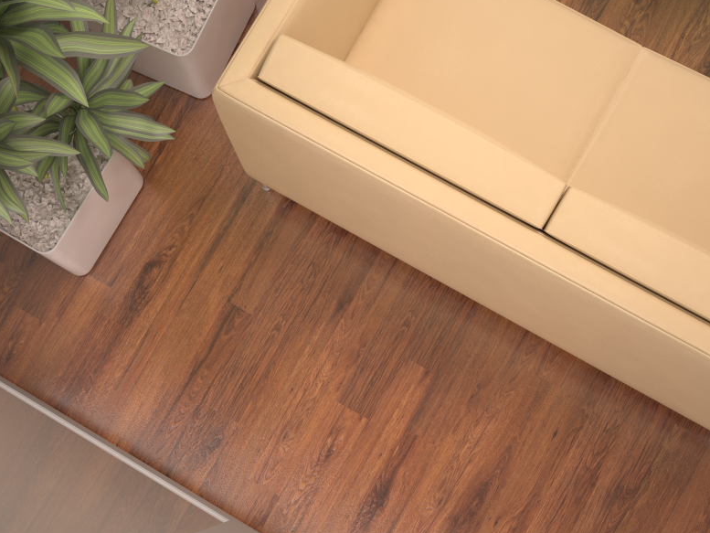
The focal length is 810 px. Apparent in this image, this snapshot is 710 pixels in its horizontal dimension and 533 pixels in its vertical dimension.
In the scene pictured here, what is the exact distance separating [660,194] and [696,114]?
257 millimetres

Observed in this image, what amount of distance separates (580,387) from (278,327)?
1029 mm

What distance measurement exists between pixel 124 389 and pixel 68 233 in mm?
555

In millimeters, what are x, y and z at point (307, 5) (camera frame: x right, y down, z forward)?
(-123, -666, 2172)

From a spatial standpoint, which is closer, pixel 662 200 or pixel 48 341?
pixel 662 200

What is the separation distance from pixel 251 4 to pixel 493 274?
4.69 ft

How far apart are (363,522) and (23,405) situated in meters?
1.14

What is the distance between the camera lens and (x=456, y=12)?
2517 mm

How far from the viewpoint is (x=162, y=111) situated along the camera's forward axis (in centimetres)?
294

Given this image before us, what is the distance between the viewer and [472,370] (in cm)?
268

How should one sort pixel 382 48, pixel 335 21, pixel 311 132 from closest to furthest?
pixel 311 132, pixel 335 21, pixel 382 48

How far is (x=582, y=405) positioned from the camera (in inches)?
104

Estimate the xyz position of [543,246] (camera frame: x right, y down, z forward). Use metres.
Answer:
(0.45, -0.05, 1.95)

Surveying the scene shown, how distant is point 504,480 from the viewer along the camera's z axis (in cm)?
259

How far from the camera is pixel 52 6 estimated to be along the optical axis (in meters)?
1.43

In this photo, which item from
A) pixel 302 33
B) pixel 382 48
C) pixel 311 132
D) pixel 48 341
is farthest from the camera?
pixel 48 341

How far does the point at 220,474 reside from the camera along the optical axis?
262 centimetres

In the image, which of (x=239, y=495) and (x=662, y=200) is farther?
(x=239, y=495)

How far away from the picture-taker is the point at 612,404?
264 cm

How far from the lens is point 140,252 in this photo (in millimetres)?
2818

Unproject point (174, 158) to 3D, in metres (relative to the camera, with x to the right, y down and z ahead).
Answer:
(-0.63, -0.38, 2.89)

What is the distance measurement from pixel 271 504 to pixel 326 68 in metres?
1.39

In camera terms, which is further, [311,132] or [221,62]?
[221,62]
